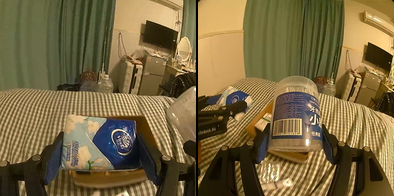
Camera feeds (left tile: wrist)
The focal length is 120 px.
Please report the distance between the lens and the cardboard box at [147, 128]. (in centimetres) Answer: about 33.4 centimetres
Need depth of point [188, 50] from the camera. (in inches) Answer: about 70.2 inches
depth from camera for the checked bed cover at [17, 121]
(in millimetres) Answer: about 401 millimetres
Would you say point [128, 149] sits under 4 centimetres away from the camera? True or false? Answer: false
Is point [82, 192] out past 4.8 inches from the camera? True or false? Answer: true
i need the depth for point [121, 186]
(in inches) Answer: about 10.3 inches
